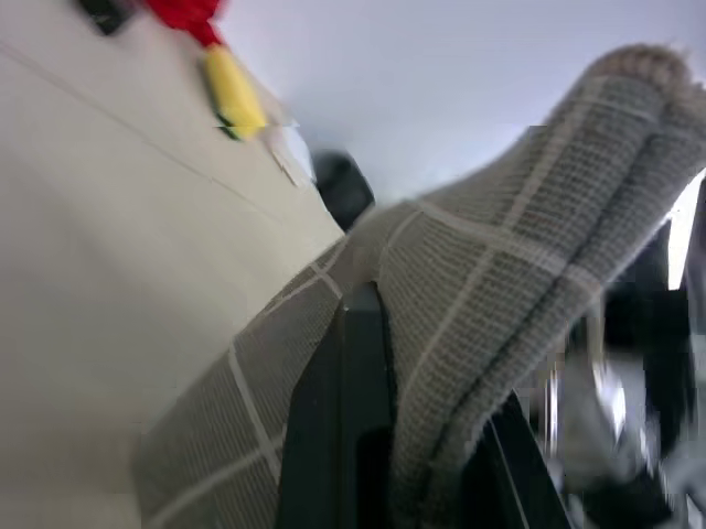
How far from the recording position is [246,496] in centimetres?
8.7

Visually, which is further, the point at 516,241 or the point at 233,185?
the point at 233,185

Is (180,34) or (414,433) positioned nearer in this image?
(414,433)

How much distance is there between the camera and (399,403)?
61mm

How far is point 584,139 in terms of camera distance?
0.192 feet

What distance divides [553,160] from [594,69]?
1.4 centimetres

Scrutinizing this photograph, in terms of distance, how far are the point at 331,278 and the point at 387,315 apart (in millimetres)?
44

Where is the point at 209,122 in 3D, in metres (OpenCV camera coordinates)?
(-0.136, -0.138, 0.413)

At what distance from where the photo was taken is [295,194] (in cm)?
57.8

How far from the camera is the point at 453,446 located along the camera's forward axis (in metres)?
0.057

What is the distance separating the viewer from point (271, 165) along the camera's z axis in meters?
0.547

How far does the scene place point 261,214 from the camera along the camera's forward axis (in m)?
0.418

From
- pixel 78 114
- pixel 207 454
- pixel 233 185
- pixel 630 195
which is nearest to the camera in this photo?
pixel 630 195

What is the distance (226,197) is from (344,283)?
0.924 feet

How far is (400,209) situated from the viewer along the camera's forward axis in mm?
96

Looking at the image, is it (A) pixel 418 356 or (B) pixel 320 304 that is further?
(B) pixel 320 304

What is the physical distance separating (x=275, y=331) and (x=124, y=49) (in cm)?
32.5

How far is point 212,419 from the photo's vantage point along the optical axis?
10.5 cm

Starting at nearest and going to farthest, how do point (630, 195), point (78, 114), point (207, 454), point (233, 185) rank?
point (630, 195), point (207, 454), point (78, 114), point (233, 185)

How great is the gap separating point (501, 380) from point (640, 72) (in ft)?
0.150

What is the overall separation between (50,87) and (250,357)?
0.210m

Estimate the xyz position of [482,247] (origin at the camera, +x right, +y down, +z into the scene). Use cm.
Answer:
(1.9, -0.3, 6.3)

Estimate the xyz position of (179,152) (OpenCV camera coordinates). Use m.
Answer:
(-0.130, -0.087, 0.327)
